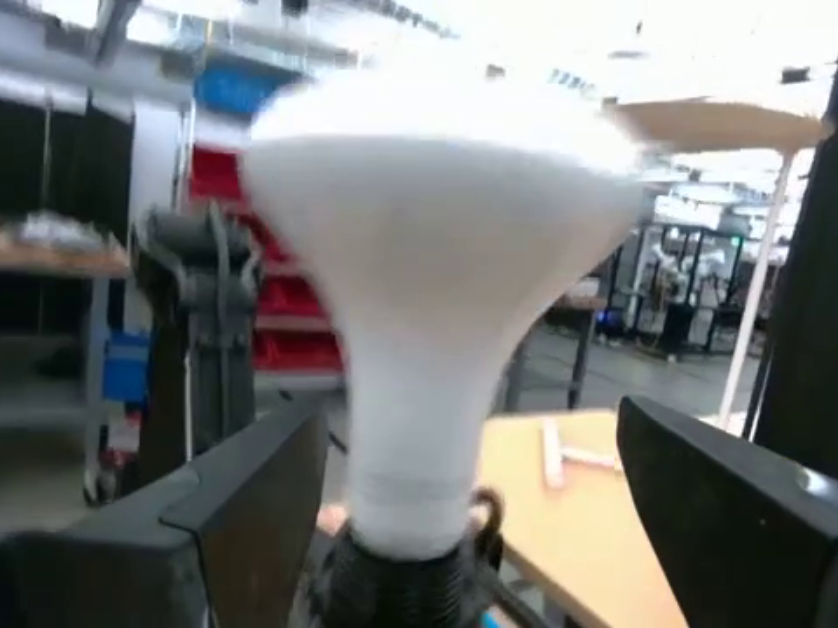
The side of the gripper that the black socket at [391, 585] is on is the left.
